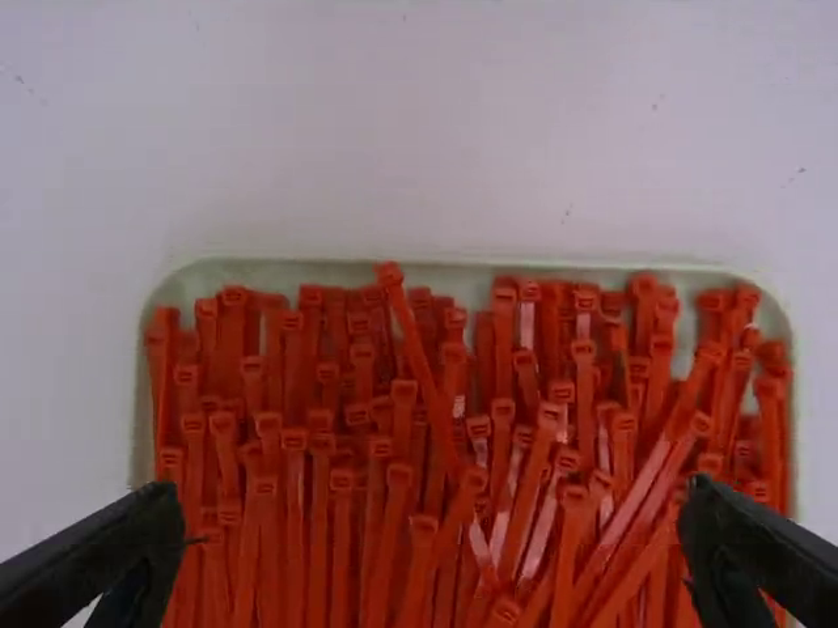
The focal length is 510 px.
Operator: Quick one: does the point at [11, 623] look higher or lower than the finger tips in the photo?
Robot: lower
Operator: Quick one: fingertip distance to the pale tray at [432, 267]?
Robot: 4.9 inches
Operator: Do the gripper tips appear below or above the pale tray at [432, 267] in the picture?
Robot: below
